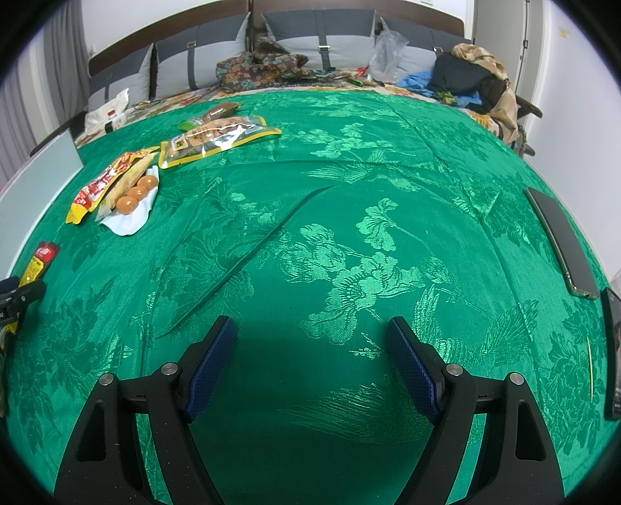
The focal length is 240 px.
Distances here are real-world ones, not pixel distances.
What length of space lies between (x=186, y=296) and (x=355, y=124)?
296mm

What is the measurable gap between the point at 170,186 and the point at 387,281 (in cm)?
21.8

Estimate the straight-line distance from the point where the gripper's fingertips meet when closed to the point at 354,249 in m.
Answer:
0.056

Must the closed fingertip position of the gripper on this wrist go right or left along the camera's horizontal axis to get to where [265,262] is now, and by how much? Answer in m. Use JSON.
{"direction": "left", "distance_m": 0.027}

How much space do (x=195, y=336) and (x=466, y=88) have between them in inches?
50.67

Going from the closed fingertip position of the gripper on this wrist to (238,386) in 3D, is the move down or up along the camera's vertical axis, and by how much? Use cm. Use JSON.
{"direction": "down", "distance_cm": 2.6}

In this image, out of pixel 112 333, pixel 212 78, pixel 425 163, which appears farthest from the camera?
pixel 212 78

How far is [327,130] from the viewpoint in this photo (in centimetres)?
27.6

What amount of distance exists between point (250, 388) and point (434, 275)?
0.412 ft

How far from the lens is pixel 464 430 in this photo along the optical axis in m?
0.041

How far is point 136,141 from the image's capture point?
1.064 feet

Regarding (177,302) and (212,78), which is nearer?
(177,302)

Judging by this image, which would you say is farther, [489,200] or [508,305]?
[489,200]

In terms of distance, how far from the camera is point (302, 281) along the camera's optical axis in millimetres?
138

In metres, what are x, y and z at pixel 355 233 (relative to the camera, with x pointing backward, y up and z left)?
(-0.161, 0.016, -0.033)

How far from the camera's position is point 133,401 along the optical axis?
0.054 metres

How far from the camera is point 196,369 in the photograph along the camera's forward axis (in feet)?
0.232

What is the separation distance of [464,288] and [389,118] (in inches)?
12.10

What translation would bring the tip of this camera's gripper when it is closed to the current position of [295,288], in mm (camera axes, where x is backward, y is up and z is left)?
(-6, 19, 8)

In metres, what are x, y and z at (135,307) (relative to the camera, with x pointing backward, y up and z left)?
(-0.126, -0.033, 0.113)

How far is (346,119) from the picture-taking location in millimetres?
305

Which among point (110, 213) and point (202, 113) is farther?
point (202, 113)

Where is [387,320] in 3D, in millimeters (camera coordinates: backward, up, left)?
(-122, -34, -44)

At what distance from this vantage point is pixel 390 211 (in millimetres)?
175

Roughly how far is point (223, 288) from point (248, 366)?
1.95 inches

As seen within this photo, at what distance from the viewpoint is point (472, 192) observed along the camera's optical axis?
0.643ft

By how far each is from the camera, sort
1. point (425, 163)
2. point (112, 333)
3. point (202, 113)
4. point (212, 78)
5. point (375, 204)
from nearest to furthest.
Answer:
point (112, 333), point (375, 204), point (425, 163), point (202, 113), point (212, 78)
